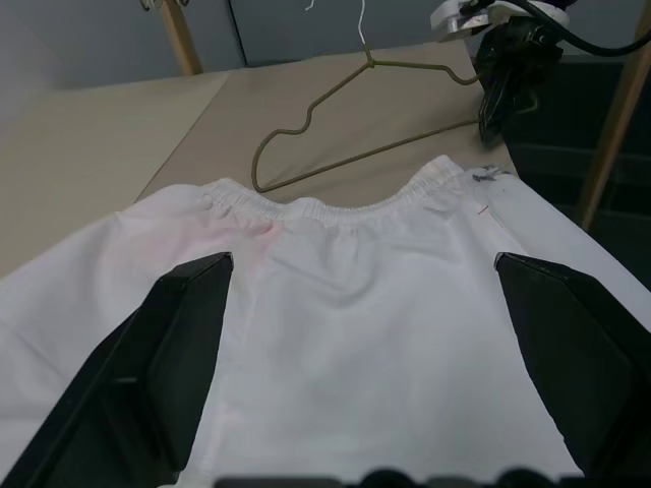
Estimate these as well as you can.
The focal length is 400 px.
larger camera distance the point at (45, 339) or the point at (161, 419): point at (45, 339)
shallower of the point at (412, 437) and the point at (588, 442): point at (588, 442)
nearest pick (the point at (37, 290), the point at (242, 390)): point at (242, 390)
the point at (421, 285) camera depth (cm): 26.4
